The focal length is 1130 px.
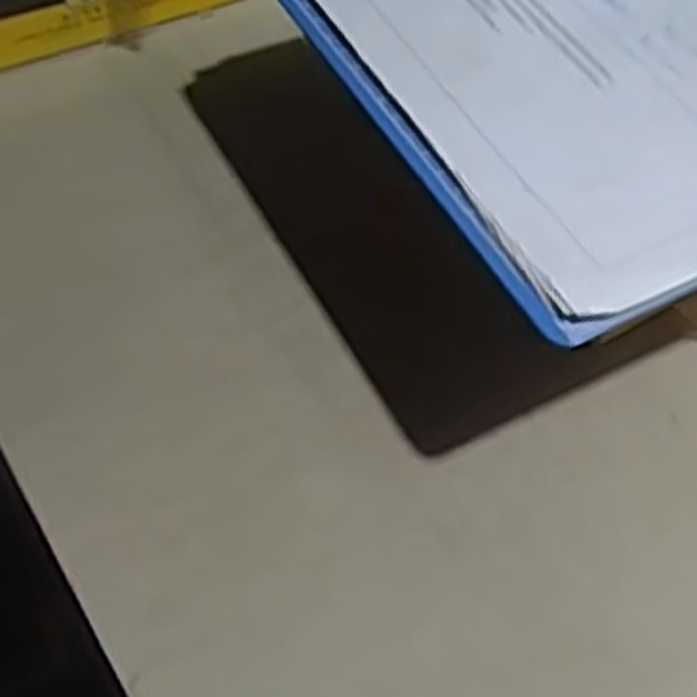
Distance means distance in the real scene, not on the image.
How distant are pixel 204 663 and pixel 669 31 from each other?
26.5 cm

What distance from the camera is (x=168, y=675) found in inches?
13.66

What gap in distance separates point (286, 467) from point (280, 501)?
1.3 cm

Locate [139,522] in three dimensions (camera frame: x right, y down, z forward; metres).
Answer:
(-0.068, 0.057, 0.380)

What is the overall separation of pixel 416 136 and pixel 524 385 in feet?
0.319

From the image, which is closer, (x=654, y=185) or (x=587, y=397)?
(x=654, y=185)

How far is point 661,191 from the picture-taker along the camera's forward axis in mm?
349

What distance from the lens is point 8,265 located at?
0.458 meters

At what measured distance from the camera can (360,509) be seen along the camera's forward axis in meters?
0.378

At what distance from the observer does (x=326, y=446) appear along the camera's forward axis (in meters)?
0.394

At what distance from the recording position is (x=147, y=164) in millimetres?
491

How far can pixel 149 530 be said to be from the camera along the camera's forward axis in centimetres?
37.7

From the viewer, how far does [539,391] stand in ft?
1.317

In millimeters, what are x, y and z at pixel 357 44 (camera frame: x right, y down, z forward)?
(3, -111, 408)

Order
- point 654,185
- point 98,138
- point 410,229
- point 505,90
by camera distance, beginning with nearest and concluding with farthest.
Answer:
1. point 654,185
2. point 505,90
3. point 410,229
4. point 98,138

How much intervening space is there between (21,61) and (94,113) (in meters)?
0.046

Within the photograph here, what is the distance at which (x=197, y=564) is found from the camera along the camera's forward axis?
0.369m

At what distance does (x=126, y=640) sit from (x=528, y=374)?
16.4 cm

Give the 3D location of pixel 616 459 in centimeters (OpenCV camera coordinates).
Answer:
(9.1, 3.8, 38.3)

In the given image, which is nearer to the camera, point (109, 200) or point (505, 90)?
point (505, 90)

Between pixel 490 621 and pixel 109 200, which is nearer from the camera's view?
pixel 490 621

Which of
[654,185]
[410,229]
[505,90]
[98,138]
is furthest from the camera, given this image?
[98,138]

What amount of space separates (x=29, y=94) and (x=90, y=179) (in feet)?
0.247
